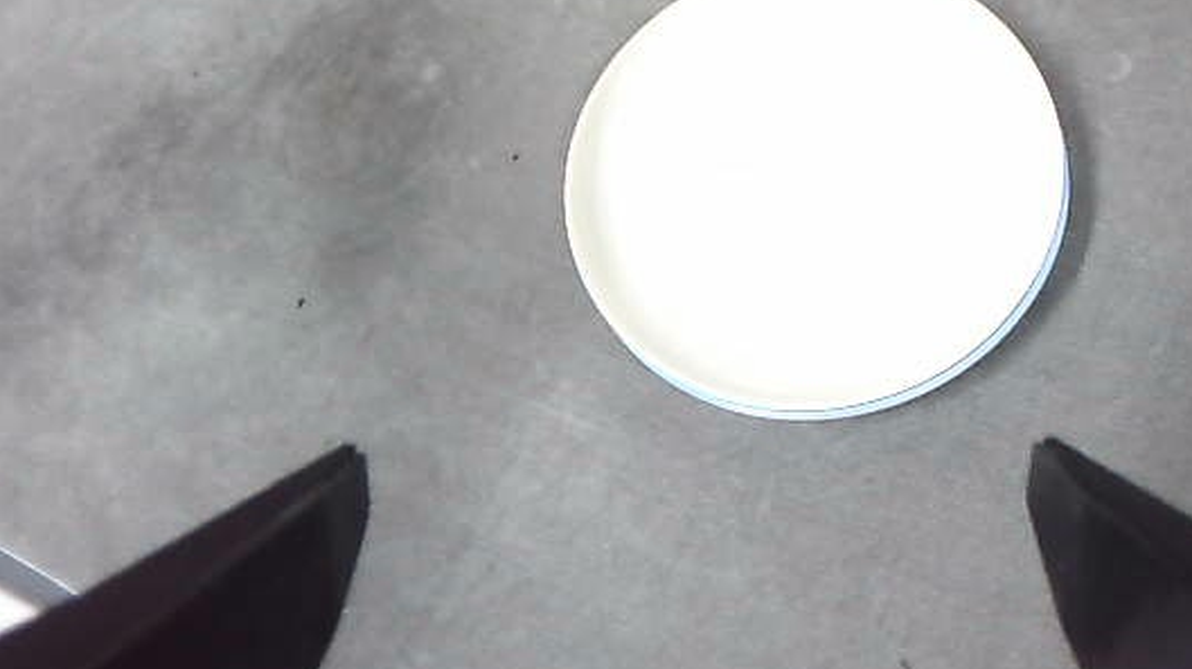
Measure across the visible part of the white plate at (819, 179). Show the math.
True span ≈ 20.7 cm
Edge pixels: (591, 301), (1043, 75)
Span in the image = √((1043 - 591)² + (301 - 75)²) = 505 px
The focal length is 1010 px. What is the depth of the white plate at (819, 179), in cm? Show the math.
Distance = focal length · true span / span in the image = 1010 · 20.7 / 505 = 41.4 cm
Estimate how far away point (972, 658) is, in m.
0.346
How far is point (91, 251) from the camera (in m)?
0.531
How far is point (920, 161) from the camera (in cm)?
43.8
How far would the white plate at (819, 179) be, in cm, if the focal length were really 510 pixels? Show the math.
Distance = focal length · true span / span in the image = 510 · 20.7 / 505 = 20.9 cm
